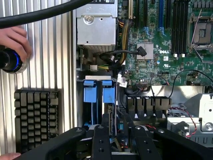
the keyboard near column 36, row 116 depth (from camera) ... 14in
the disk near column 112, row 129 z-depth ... 10in
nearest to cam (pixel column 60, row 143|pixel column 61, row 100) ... pixel column 60, row 143
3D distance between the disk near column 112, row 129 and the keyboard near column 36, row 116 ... 10in
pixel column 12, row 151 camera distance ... 16in
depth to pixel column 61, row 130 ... 16in
